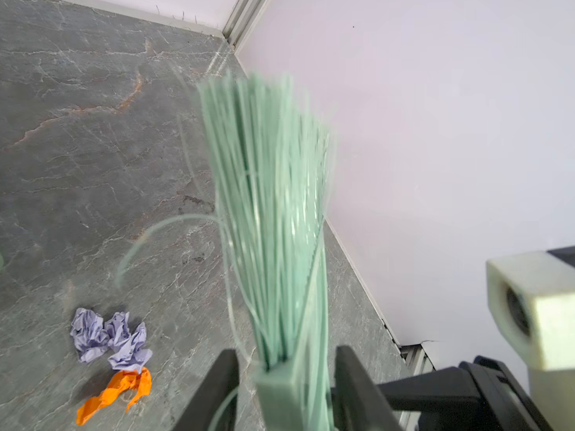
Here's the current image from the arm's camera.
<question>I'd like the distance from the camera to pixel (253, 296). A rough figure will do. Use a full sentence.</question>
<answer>The depth at pixel (253, 296) is 8 centimeters.</answer>
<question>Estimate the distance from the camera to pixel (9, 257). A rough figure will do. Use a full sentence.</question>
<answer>In this image, the depth of pixel (9, 257) is roughly 21 centimeters.</answer>
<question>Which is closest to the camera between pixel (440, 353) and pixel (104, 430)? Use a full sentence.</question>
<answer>Pixel (440, 353) and pixel (104, 430) differ in depth, and the closer of them is pixel (104, 430).</answer>
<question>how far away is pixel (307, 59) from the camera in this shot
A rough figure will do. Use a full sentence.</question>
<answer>From where the picture was taken, pixel (307, 59) is about 50 centimeters away.</answer>
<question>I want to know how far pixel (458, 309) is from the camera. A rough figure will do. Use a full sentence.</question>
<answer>Looking through the camera, pixel (458, 309) is about 49 centimeters away.</answer>
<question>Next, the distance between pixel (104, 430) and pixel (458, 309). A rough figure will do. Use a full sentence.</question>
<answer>From pixel (104, 430) to pixel (458, 309) it is 53 centimeters.</answer>
